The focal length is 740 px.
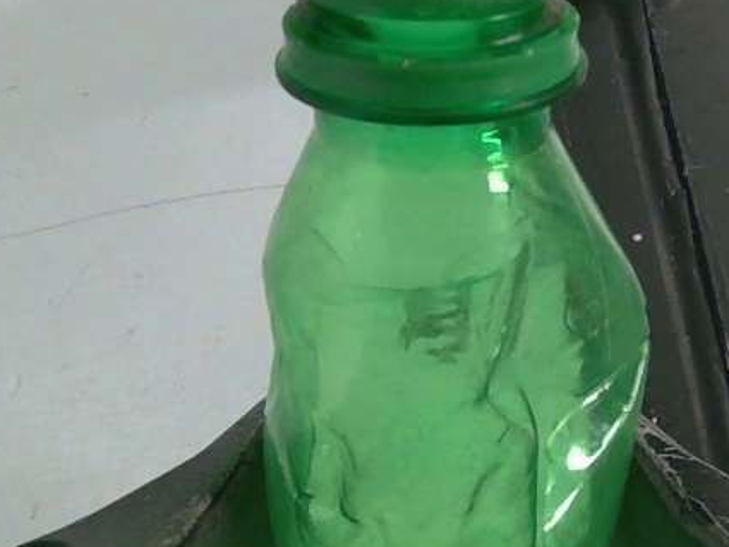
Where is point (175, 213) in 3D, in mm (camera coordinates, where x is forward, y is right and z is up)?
(346, -82, 26)

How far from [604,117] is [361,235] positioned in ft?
0.965

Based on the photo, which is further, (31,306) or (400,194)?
(31,306)

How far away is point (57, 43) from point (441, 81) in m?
0.341

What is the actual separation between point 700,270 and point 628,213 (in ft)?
0.139

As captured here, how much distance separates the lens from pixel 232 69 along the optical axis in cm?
35.8

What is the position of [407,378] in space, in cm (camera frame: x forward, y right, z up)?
(8.0, 0.5, -1.1)

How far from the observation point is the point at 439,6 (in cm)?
6.6

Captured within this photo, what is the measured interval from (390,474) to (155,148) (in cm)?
29.6

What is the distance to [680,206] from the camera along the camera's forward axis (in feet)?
1.080

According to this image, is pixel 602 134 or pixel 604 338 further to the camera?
pixel 602 134

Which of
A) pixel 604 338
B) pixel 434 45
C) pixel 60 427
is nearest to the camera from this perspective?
pixel 434 45

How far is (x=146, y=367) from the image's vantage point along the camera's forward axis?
0.334 m

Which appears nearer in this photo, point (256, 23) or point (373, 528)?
point (373, 528)

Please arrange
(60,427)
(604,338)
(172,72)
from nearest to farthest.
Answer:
(604,338)
(60,427)
(172,72)

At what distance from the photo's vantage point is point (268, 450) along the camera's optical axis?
10.4 cm

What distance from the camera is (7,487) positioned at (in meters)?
0.328

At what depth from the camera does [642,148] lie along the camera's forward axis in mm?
336

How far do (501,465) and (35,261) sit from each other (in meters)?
0.308

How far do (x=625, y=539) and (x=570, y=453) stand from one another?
0.028 meters

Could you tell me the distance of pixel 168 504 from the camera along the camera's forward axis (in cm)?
9.2

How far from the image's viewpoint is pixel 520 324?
8.1cm

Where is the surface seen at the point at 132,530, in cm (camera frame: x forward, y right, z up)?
(8.3, -2.5, -2.8)
